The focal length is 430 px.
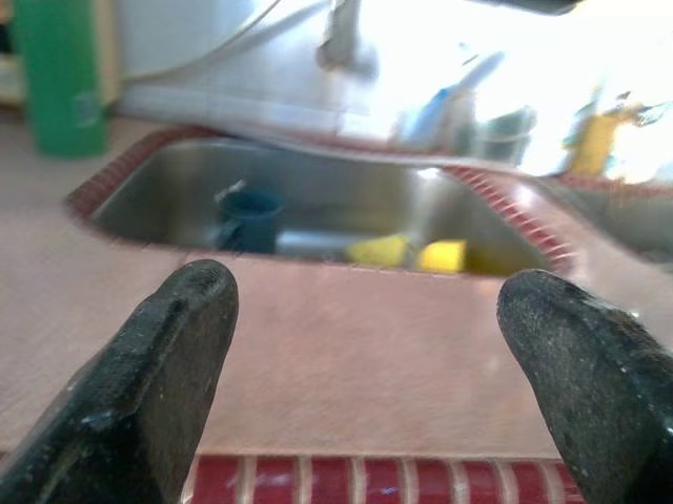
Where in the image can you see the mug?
[249, 215]

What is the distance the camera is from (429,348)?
8.83 inches

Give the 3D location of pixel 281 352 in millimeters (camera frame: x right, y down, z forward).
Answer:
(-28, 49, 202)

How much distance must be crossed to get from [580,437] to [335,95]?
624mm

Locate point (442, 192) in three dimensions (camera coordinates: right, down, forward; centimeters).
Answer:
(14.6, -8.1, 60.0)

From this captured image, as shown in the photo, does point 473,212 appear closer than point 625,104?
Yes

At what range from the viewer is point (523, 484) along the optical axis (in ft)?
0.529

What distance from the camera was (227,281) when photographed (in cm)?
9.6

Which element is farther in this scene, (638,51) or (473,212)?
(638,51)

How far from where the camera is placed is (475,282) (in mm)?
296

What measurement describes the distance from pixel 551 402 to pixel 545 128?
0.613 meters

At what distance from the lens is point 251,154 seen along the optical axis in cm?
57.3

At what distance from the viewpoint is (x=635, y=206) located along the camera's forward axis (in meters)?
0.676

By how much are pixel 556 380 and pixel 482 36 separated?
577mm

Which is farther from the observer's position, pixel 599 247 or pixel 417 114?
pixel 417 114

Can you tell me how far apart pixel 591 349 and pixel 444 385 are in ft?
0.453

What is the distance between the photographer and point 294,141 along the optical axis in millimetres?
583

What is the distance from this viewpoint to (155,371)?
0.062 meters
